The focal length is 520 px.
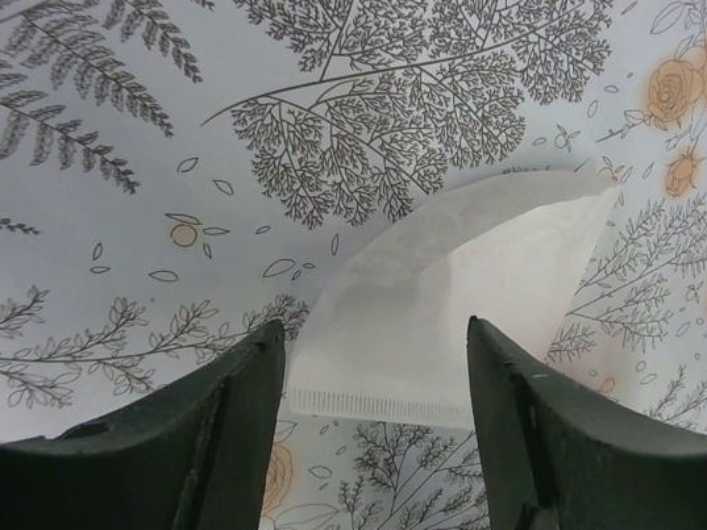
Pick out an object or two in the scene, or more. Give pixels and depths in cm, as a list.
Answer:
- coffee filter (460,299): 17.9 cm

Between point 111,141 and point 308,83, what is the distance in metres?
0.061

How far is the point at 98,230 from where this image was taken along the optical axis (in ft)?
0.505

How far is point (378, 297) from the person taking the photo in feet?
0.577

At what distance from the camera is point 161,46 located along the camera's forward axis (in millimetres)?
148

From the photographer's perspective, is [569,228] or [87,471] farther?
[569,228]

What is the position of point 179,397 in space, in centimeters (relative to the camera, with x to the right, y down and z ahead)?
(-3.1, 2.3, 9.2)

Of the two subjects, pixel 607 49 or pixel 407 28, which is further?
pixel 607 49

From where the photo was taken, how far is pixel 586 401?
0.086m

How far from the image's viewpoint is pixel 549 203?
0.170 meters

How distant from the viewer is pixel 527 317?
193 millimetres

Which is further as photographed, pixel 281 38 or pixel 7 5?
pixel 281 38

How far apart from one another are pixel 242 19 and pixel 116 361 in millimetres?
111

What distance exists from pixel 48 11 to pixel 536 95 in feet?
0.527

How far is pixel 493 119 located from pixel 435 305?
0.074 m

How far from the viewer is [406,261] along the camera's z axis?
0.567 ft

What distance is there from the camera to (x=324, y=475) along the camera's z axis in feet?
0.662

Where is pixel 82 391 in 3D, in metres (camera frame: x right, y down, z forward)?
(-0.084, 0.039, 0.163)
